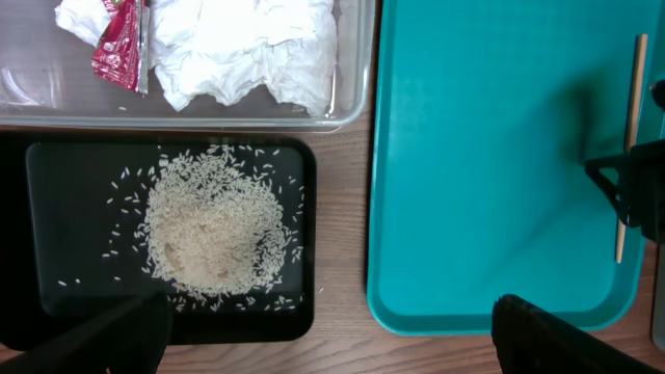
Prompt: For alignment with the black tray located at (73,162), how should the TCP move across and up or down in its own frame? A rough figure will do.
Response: 236 mm left, 40 mm down.

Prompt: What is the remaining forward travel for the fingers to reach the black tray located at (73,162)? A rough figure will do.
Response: 212 mm.

